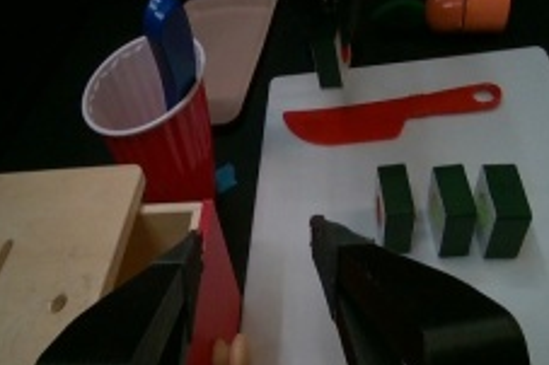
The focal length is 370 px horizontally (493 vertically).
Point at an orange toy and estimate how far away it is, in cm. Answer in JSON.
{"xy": [465, 3], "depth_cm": 35.9}
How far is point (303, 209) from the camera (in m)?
0.31
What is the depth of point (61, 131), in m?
0.46
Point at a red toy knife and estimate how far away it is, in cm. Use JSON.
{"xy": [388, 112], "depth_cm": 33.9}
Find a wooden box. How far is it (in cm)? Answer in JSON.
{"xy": [37, 269], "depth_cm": 20.1}
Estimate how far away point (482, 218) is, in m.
0.24
